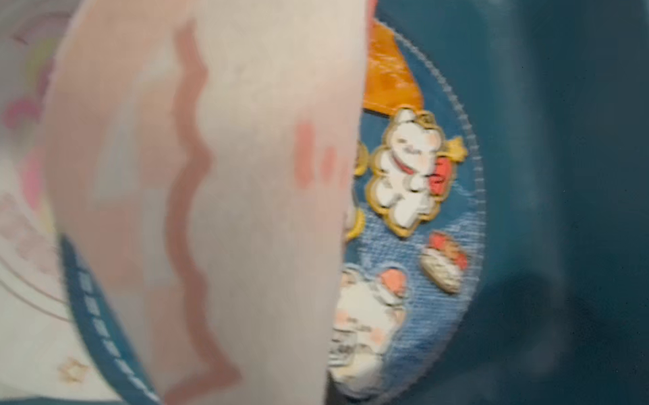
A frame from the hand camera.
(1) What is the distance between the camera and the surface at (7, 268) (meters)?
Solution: About 0.142 m
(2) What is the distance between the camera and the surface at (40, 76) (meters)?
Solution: About 0.134 m
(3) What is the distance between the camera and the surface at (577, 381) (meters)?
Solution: About 0.256 m
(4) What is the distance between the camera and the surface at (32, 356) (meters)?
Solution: About 0.150 m
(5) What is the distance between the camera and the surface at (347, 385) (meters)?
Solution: About 0.211 m
